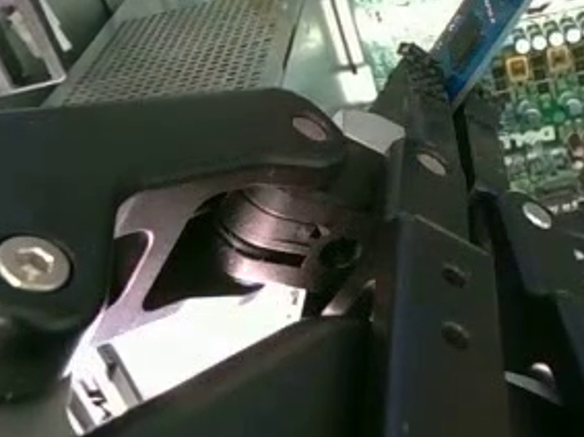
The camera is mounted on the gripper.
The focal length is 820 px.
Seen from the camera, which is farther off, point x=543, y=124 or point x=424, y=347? point x=543, y=124
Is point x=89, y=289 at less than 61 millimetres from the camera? nope
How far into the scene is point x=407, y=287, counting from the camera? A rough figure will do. 88 millimetres
